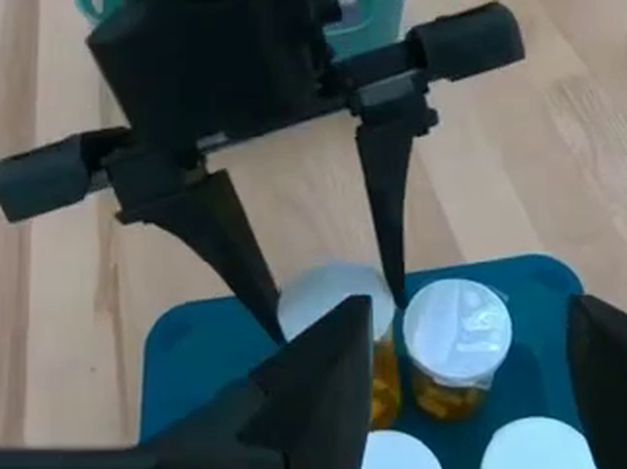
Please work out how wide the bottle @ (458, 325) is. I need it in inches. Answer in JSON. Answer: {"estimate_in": 1.6}
